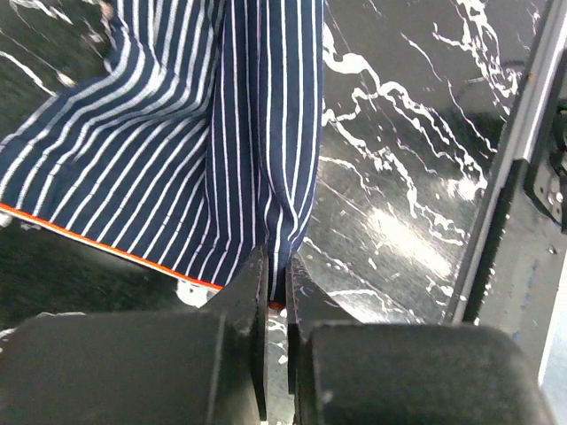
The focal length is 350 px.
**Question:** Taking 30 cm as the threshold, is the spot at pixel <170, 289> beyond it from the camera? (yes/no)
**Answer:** No

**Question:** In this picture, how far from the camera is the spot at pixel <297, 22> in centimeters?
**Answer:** 13.0 cm

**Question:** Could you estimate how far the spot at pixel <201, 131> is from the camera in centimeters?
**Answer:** 16.4 cm

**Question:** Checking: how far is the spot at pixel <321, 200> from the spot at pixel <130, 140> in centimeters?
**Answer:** 11.4 cm

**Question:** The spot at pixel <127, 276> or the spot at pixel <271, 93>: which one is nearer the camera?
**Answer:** The spot at pixel <271, 93>

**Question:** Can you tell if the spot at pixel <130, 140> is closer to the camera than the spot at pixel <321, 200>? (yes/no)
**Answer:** Yes

